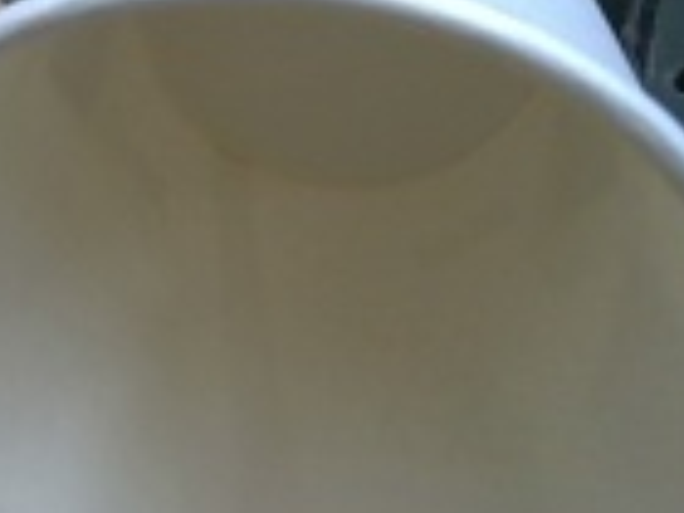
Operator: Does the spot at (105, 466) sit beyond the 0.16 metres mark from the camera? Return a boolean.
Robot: false
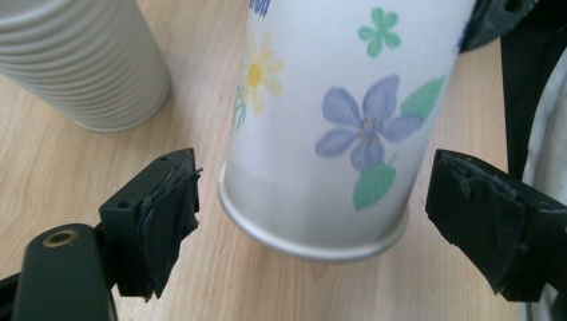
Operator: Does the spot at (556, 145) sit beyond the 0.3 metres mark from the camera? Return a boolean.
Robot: false
